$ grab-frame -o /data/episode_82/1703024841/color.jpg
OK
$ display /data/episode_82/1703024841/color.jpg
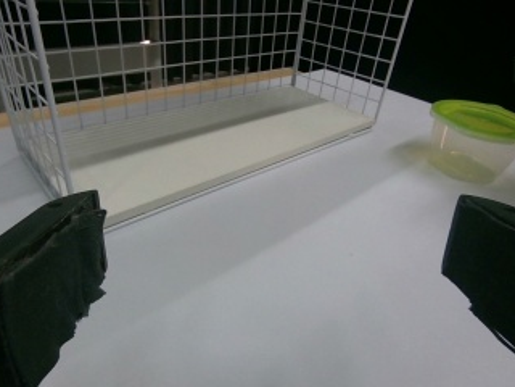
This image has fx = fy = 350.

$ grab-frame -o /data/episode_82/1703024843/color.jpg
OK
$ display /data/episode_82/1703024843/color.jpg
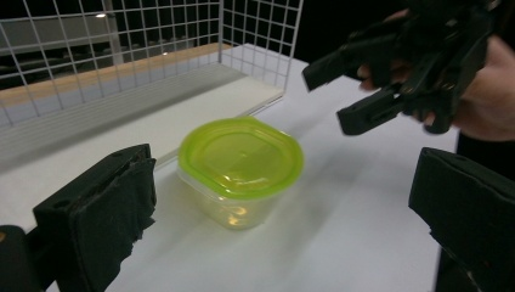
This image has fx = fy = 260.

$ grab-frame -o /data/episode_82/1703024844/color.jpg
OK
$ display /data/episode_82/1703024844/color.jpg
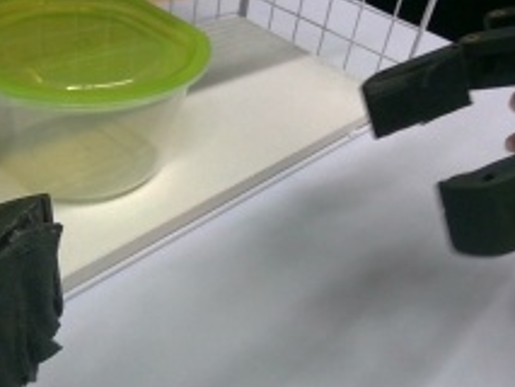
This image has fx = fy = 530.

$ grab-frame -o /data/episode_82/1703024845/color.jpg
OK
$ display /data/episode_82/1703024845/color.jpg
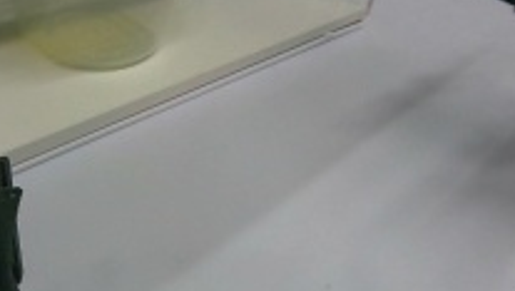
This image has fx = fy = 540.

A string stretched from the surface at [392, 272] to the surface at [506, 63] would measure 271 millimetres.
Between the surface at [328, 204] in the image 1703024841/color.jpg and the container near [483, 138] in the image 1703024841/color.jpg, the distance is 166 millimetres.
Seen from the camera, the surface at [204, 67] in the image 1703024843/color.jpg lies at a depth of 489 millimetres.
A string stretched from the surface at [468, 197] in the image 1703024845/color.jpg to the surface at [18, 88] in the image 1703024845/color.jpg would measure 235 millimetres.
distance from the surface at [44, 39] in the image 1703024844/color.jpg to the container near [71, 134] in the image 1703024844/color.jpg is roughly 59 millimetres
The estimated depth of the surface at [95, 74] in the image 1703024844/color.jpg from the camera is 214 millimetres.
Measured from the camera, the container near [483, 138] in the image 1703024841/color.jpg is 345 millimetres away.
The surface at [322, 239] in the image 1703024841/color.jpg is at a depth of 282 millimetres.
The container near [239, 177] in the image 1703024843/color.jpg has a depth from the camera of 211 millimetres.
